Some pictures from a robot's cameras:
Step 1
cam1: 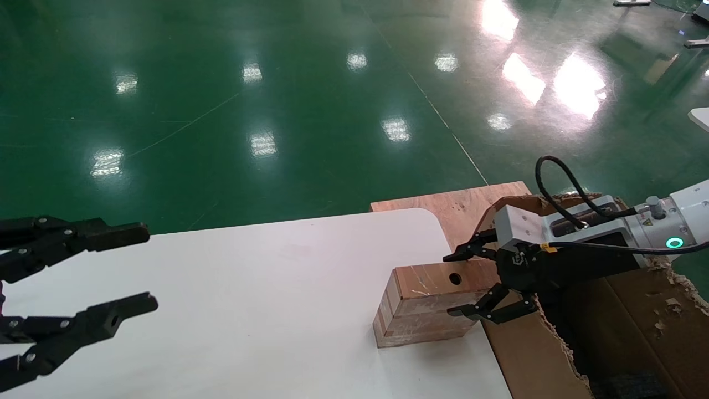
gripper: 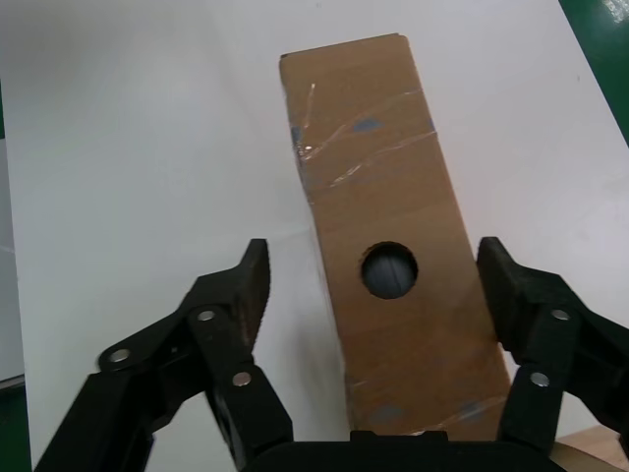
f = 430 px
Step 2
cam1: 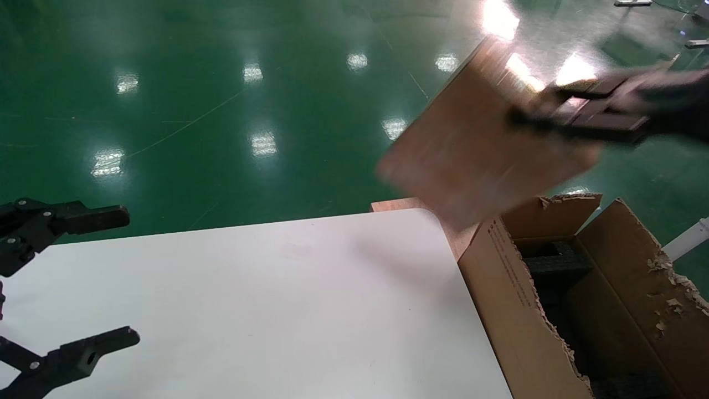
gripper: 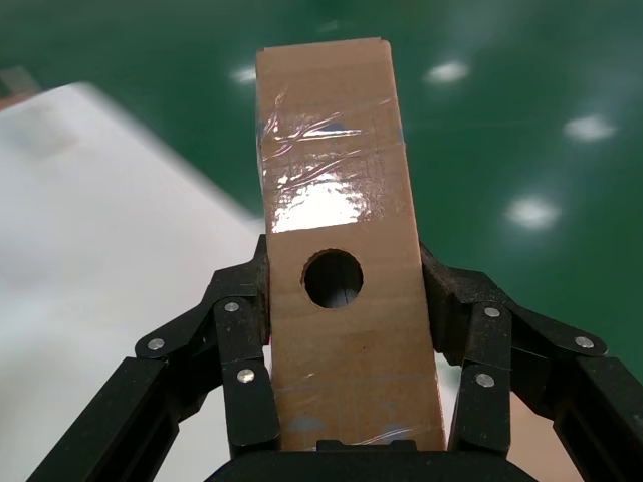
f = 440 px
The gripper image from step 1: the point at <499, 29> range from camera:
40.9cm
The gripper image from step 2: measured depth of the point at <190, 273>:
55.4cm
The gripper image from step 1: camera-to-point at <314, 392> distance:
34.7cm
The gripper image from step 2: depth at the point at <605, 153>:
68.1cm
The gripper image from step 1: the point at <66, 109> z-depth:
43.6cm
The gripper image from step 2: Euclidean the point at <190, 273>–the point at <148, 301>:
6.1cm
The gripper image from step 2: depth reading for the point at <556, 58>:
79.9cm
